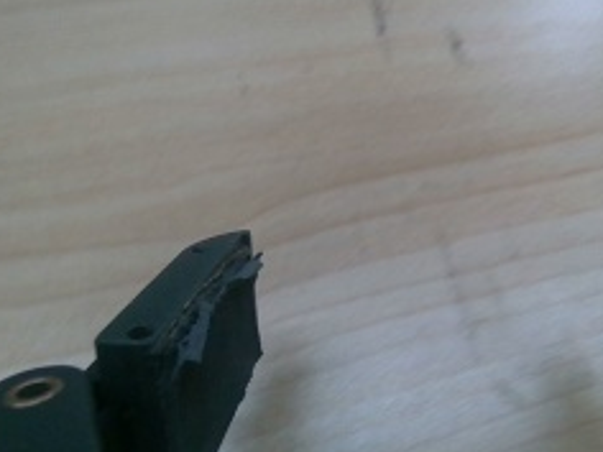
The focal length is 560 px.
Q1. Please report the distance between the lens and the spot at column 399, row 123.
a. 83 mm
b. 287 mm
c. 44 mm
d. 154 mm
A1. d. 154 mm

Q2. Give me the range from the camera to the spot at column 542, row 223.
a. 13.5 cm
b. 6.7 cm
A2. a. 13.5 cm

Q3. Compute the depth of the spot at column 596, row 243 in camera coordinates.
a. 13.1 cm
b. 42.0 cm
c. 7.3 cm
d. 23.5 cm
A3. a. 13.1 cm

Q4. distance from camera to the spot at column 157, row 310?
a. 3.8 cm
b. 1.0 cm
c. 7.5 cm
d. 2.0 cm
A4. c. 7.5 cm

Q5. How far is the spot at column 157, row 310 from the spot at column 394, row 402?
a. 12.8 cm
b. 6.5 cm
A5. b. 6.5 cm

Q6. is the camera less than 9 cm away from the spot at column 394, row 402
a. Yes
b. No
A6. b. No

